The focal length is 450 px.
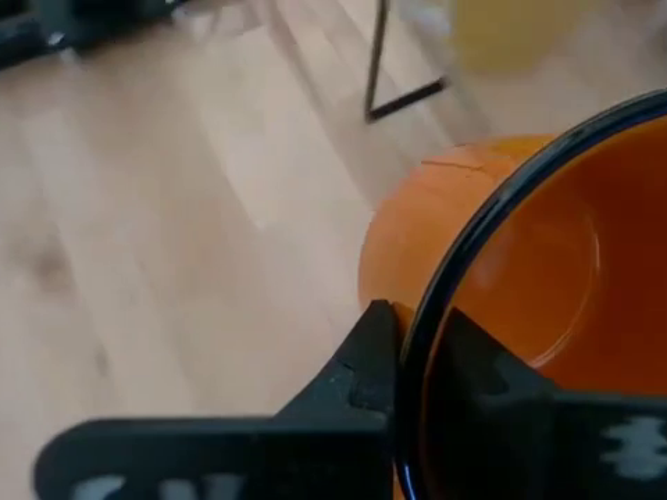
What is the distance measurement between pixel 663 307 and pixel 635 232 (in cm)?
2.4

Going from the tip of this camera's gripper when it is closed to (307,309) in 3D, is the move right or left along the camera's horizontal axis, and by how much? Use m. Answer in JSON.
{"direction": "left", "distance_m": 0.035}

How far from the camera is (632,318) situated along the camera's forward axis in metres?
0.140

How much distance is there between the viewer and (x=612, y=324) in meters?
0.145

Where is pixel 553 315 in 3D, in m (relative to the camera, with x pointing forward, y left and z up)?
(0.157, -0.079, -0.024)

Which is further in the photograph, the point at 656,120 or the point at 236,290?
the point at 236,290

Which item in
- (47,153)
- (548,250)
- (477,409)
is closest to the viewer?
(477,409)

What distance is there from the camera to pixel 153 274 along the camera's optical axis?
35.7cm

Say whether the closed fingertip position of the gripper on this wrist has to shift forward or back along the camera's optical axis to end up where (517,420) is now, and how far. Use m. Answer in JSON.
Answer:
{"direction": "back", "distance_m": 0.059}

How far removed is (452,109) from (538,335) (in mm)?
293

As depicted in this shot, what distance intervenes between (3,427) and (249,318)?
186mm

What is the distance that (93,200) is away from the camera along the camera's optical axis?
1.233 feet

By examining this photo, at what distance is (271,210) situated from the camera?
37.3 centimetres

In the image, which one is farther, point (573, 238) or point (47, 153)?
point (47, 153)

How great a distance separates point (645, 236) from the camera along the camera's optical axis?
0.133m

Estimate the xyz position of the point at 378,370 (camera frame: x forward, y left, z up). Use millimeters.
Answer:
(69, -7, -18)

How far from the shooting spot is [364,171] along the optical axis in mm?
383

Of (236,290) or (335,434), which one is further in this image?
(236,290)

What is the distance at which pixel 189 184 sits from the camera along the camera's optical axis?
380 millimetres

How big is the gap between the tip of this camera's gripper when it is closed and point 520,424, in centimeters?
6.0

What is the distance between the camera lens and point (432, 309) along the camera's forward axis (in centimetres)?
7.7

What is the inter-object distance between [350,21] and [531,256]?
0.357 m

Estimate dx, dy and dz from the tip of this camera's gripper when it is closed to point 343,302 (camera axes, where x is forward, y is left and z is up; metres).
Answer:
(0.242, 0.007, -0.022)

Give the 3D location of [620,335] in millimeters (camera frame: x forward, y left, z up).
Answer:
(142, -95, -28)

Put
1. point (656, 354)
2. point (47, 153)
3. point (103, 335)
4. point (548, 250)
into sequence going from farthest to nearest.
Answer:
point (47, 153)
point (103, 335)
point (548, 250)
point (656, 354)

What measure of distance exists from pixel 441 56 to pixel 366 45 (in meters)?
0.072

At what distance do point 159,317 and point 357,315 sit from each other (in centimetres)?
15.2
